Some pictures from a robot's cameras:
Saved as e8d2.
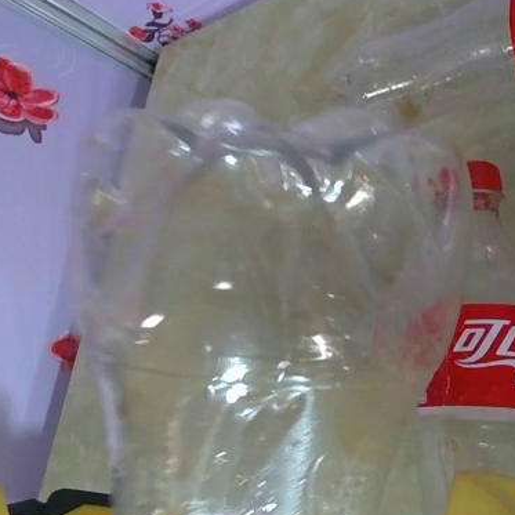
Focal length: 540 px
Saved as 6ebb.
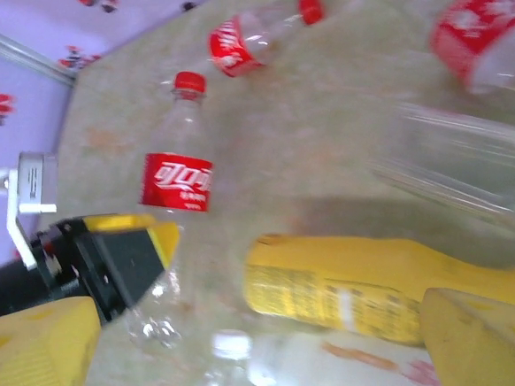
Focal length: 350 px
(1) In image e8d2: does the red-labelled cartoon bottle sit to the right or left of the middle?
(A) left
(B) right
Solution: (B) right
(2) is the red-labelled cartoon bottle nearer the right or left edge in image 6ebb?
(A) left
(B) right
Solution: (A) left
